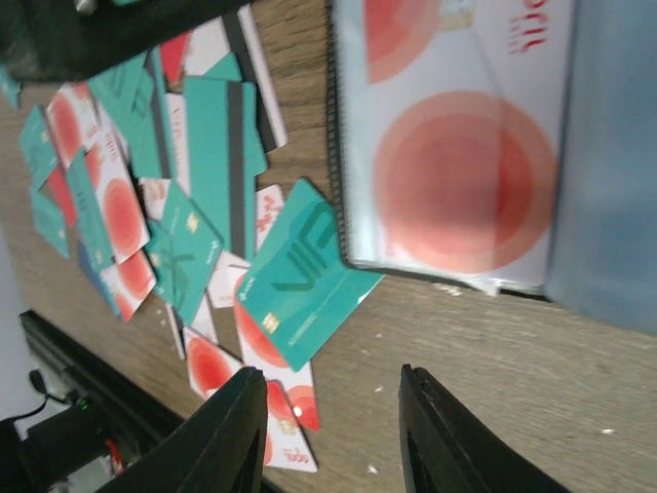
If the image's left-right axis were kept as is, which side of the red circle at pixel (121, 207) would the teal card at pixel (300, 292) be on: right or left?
right
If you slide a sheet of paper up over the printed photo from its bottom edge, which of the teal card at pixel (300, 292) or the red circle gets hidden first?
the teal card
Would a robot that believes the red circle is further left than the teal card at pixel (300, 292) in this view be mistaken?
no
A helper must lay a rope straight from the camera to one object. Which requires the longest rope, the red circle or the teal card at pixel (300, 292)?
the red circle
